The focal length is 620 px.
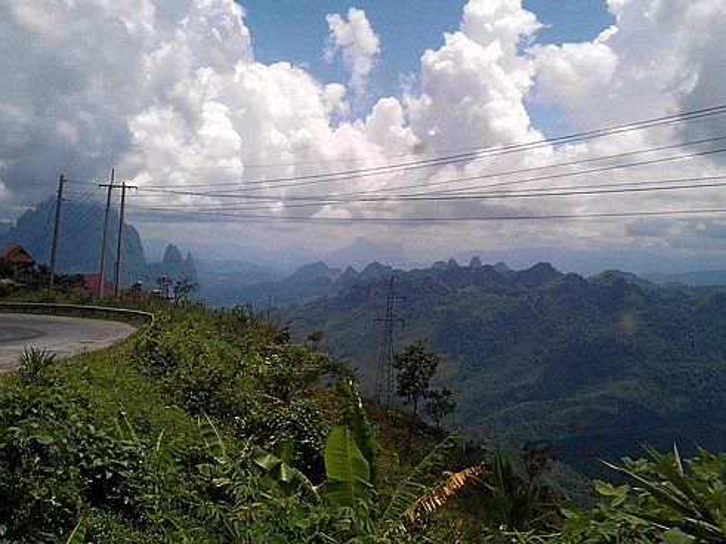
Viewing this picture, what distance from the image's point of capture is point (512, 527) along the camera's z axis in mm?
3432

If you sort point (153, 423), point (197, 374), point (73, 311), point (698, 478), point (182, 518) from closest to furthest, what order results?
point (698, 478), point (182, 518), point (153, 423), point (197, 374), point (73, 311)

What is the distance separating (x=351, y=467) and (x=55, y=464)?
3487 mm

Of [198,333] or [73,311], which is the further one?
[73,311]

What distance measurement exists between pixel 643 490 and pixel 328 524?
242 centimetres

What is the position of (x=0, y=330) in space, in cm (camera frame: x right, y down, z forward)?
(-1614, 262, 2856)

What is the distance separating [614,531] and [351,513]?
7.61 feet

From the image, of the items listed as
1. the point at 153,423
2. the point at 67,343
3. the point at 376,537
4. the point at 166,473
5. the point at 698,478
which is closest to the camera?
the point at 698,478

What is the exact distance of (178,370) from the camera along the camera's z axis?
56.0 ft

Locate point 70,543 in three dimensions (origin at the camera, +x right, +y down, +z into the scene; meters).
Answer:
(-2.84, 2.65, 6.19)

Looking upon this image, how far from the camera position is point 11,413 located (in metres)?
7.58

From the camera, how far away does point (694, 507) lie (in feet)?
6.97

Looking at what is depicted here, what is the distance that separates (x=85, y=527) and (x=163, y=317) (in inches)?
938

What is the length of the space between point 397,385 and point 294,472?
102ft

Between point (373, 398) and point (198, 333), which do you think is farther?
point (373, 398)

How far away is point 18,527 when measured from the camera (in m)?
6.58

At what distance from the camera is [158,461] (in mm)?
7811

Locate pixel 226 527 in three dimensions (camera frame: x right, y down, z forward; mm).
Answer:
(-967, 1825, 4471)

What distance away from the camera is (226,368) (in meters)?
18.0

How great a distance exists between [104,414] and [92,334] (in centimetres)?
1992

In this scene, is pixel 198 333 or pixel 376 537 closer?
pixel 376 537

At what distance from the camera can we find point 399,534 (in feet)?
16.1

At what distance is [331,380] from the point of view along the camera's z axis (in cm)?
3535
